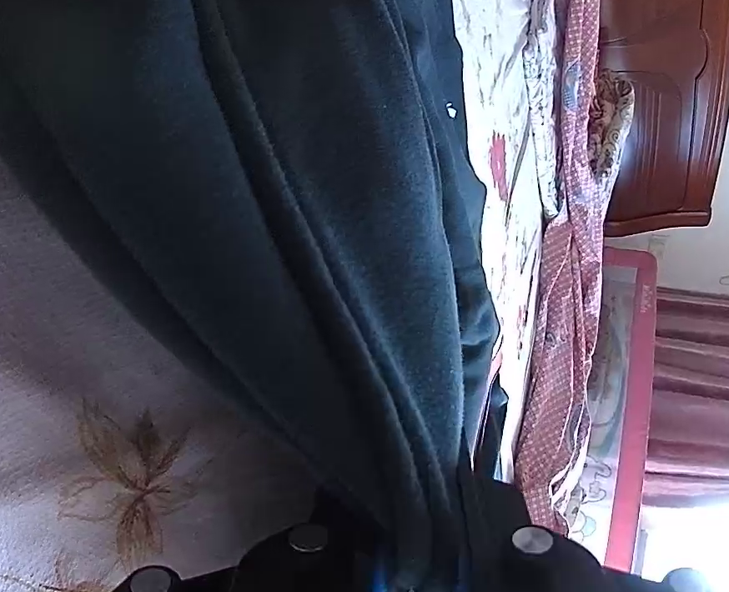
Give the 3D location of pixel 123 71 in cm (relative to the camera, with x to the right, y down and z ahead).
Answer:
(-4.3, -4.0, 7.8)

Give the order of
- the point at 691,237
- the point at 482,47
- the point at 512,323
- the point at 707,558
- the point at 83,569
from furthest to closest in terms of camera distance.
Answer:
the point at 691,237, the point at 707,558, the point at 512,323, the point at 482,47, the point at 83,569

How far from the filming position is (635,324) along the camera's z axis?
73.92 inches

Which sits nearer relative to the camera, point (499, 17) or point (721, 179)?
point (499, 17)

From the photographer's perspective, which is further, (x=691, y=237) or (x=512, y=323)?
(x=691, y=237)

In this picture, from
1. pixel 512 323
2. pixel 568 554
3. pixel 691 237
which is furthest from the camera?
pixel 691 237

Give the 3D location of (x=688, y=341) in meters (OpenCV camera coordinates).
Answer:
(1.733, 0.230, 2.366)

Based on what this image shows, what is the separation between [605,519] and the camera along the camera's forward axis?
58.09 inches

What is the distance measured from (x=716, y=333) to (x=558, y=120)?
2087 millimetres

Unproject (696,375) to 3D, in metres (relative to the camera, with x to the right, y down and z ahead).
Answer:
(1.713, 0.401, 2.252)

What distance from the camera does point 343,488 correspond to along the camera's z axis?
0.090 m

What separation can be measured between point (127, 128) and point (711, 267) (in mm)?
2909

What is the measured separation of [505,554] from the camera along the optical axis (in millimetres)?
74

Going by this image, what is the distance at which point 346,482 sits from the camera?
89 mm

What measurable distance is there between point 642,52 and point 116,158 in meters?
1.927

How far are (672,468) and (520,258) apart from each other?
6.149 ft

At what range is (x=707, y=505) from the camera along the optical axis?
1.822 m

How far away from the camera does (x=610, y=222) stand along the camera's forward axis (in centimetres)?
215.0

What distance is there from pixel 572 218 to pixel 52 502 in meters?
1.145

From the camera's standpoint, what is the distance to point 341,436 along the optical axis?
0.091 metres

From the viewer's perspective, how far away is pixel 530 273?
35.83 inches

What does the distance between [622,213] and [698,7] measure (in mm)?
1051

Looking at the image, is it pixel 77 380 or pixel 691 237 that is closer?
pixel 77 380
